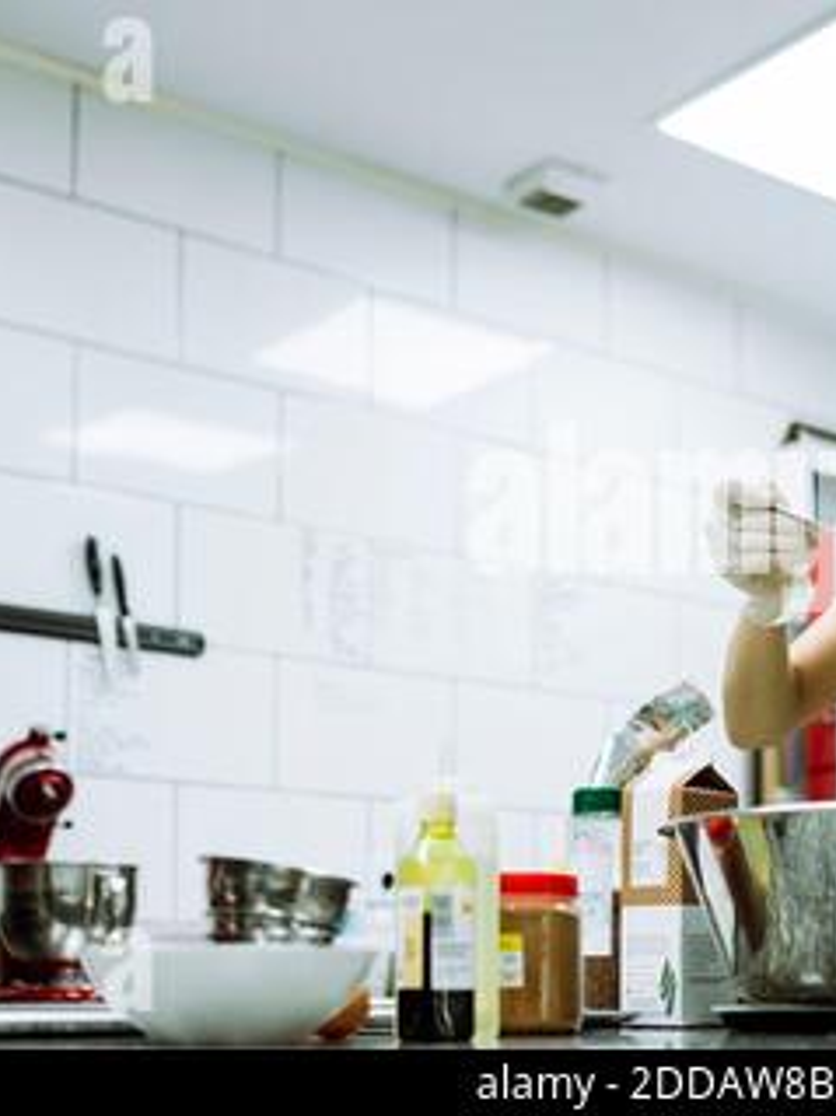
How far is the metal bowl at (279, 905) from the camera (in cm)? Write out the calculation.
Endpoints: (205, 896), (352, 897)
Physical span ≈ 12.3 cm
Span in the image = √((352 - 205)² + (897 - 896)²) = 147 px
Focal length ≈ 2020 px
Depth = focal length × physical span / span in the image = 2020 × 12.3 / 147 = 169.0 cm
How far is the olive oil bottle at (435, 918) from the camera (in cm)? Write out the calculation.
Endpoints: (440, 791), (434, 1043)
Physical span ≈ 13.3 cm
Span in the image = √((440 - 434)² + (1043 - 791)²) = 252 px
Depth = focal length × physical span / span in the image = 2020 × 13.3 / 252 = 106.6 cm
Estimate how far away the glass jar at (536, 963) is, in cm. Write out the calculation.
Endpoints: (541, 870), (540, 1035)
Physical span ≈ 9.2 cm
Span in the image = √((541 - 540)² + (1035 - 870)²) = 165 px
Depth = focal length × physical span / span in the image = 2020 × 9.2 / 165 = 112.6 cm
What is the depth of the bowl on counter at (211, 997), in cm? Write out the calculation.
Endpoints: (83, 958), (373, 969)
Physical span ≈ 13.7 cm
Span in the image = √((373 - 83)² + (969 - 958)²) = 290 px
Depth = focal length × physical span / span in the image = 2020 × 13.7 / 290 = 95.4 cm
